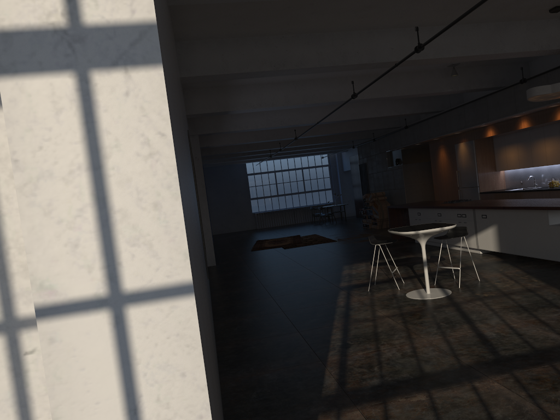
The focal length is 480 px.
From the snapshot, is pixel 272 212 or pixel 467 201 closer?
pixel 467 201

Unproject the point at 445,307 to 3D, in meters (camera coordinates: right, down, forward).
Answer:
(1.79, 1.08, 5.99)

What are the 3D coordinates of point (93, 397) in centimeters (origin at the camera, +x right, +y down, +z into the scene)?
(-55, 47, 129)

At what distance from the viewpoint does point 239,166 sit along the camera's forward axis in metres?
25.8

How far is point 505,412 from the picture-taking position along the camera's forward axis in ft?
10.7

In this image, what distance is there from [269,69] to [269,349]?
4082 mm

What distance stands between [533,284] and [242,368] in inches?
166

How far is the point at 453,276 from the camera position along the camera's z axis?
7738 millimetres

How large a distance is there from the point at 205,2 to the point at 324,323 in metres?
3.79

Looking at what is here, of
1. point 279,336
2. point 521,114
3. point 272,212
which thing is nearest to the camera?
point 279,336

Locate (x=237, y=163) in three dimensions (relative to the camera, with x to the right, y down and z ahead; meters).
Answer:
(-3.15, -2.87, 24.22)

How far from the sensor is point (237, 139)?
1565cm

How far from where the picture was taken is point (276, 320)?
641 cm

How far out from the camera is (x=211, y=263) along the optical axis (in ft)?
42.2

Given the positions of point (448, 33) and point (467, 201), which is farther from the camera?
point (467, 201)

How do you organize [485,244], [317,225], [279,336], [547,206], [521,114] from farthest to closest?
[317,225], [521,114], [485,244], [547,206], [279,336]

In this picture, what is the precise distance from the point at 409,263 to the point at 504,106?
168 inches

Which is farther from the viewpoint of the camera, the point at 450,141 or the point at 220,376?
the point at 450,141

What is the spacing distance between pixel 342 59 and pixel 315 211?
19261 millimetres

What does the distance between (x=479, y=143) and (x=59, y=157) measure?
1293 centimetres

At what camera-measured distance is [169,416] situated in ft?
4.35

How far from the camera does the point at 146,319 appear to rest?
1.31 m

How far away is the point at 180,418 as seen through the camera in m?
1.33
